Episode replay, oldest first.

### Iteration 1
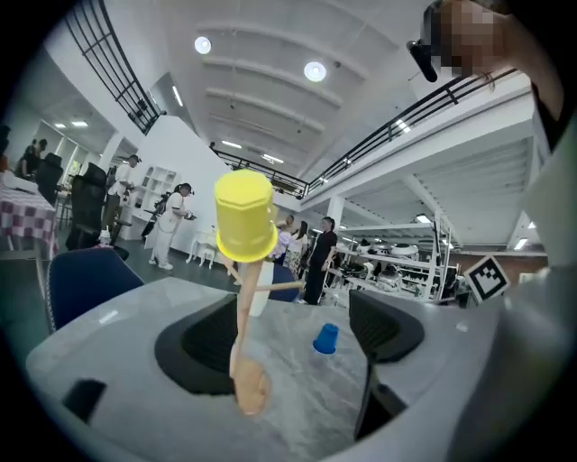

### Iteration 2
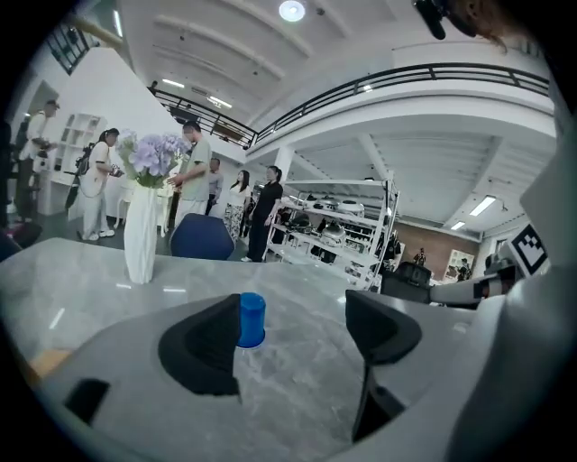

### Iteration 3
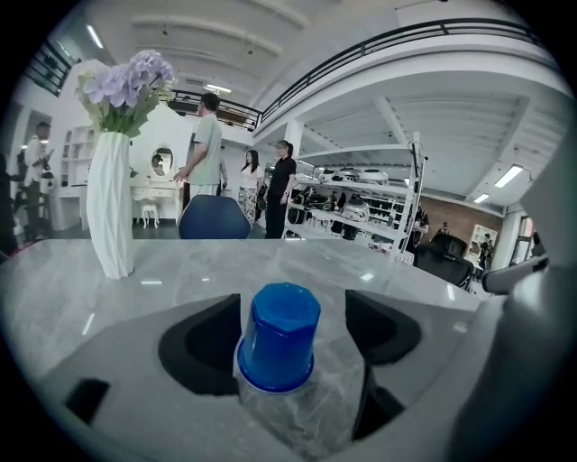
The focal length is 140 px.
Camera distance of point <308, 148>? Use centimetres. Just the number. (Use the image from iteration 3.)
408
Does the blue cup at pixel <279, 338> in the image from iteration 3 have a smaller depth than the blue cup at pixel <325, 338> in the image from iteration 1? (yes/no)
Yes.
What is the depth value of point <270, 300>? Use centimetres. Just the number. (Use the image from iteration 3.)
9
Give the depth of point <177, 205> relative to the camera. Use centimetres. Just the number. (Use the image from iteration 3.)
203
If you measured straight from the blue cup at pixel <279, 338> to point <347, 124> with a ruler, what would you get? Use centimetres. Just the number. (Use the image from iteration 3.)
337
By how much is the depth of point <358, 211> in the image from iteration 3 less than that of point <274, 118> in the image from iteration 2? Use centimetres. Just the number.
352
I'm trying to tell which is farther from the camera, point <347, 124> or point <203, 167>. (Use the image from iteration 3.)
point <347, 124>
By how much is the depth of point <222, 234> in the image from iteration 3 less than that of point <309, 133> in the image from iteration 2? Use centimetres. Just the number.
127
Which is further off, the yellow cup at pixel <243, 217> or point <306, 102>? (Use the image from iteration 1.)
point <306, 102>
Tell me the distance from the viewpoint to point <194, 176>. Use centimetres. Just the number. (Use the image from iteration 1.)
280
